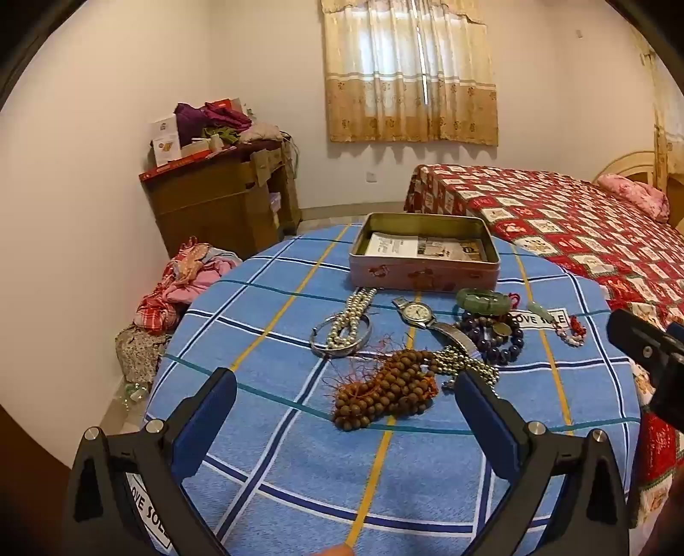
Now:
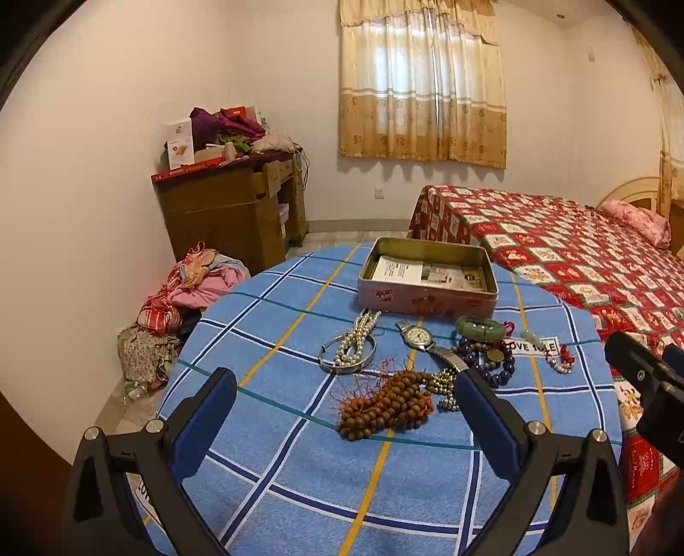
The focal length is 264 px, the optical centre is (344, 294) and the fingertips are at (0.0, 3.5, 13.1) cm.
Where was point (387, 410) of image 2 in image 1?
[386, 395]
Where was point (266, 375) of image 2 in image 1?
[254, 363]
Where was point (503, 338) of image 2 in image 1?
[509, 311]
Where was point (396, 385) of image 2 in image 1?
[395, 366]
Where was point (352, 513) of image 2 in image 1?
[350, 514]
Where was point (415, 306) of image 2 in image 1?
[412, 281]
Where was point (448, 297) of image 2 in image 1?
[447, 269]
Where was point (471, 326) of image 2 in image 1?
[474, 299]
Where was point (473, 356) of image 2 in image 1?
[478, 331]
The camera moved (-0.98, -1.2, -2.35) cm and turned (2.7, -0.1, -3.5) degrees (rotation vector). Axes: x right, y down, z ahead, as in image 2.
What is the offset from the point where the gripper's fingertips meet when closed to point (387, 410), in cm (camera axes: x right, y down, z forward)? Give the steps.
Same point in image 1: (386, 395)
Lens distortion: small
Corrected for the turn = (386, 395) rotated by (-2.7, 0.1, 3.5) degrees = (381, 412)
Parallax in x = 381 - 387 = -6 px, too small to triangulate
Estimated depth ~ 21.2 cm
Right of the camera ~ 3.7 cm
Down from the camera ~ 10.0 cm
Offset = (right, down, depth) - fingertips = (3.7, 10.0, 21.2) - (0.0, 3.5, 13.1) = (3.7, 6.5, 8.1) cm
Between the fingers? no
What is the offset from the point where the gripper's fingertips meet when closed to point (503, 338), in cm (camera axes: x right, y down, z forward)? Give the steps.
Same point in image 1: (509, 311)
Lens distortion: too large to triangulate
Estimated depth ~ 27.5 cm
Right of the camera ~ 19.3 cm
Down from the camera ~ 5.3 cm
Offset = (right, down, depth) - fingertips = (19.3, 5.3, 27.5) - (0.0, 3.5, 13.1) = (19.3, 1.8, 14.4) cm
Between the fingers? no
